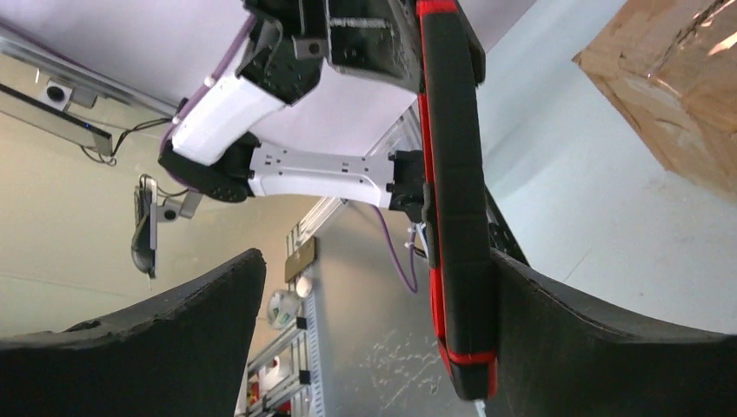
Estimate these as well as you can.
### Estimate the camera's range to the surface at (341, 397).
68.6 cm

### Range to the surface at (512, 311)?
11.1 cm

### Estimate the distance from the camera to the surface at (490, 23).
70.4 cm

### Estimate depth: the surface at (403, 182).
51.2 cm

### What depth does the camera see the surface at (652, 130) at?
31.2 cm

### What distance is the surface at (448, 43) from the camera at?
13.1 cm

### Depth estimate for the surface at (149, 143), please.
77.2 cm

